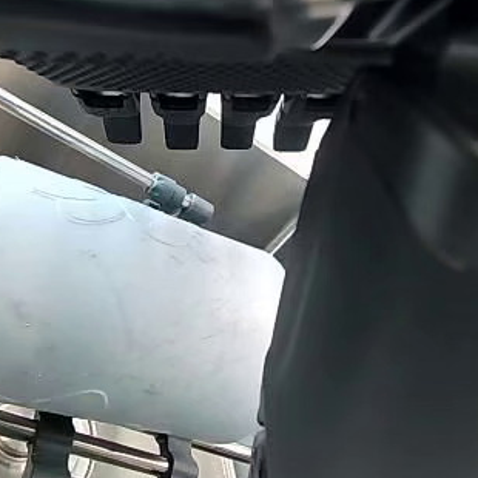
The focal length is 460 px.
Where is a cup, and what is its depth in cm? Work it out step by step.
Pixel: (99, 321)
Edges: (79, 416), (126, 197)
Span in the image = √((126 − 79)² + (416 − 197)²) = 224 px
True span ≈ 7.4 cm
Depth = focal length × true span / span in the image = 460 × 7.4 / 224 = 15.2 cm
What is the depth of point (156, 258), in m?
0.158
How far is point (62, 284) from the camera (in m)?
0.142
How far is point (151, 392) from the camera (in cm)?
15.5
